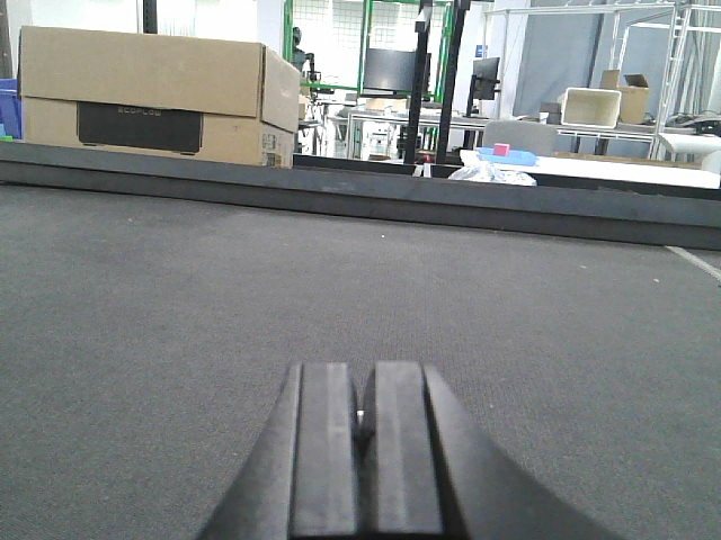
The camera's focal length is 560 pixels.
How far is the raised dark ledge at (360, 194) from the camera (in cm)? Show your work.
True size ≈ 7.8 cm
Edges: (358, 218), (362, 174)
Size in pixels = √((362 − 358)² + (218 − 174)²) = 44 px
Depth = focal length × true size ÷ size in pixels = 560 × 7.8 ÷ 44 = 99.3 cm
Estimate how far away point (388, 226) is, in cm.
94.6
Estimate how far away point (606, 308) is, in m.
0.652
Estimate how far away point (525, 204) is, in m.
0.949
